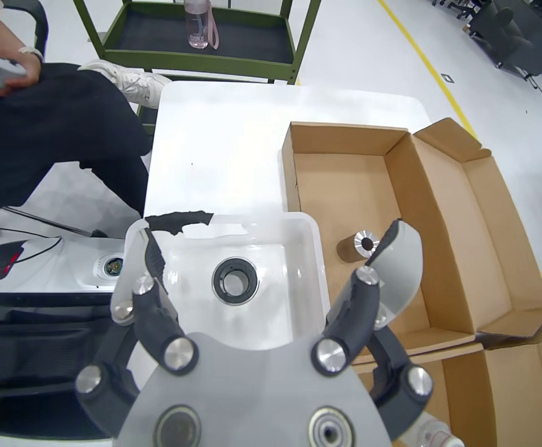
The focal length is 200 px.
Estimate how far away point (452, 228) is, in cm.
27.6
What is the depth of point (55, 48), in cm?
112.6
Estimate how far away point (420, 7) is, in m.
2.114
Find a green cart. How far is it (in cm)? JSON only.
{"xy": [194, 55], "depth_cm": 62.9}
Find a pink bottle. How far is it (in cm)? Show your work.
Location: (198, 25)
Edge pixels: (185, 26), (215, 23)
Size in pixels = √((215 - 185)² + (26 - 23)²) = 30 px
Physical size ≈ 10.3 cm
Depth = focal length × physical size / size in pixels = 200 × 10.3 / 30 = 68.7 cm
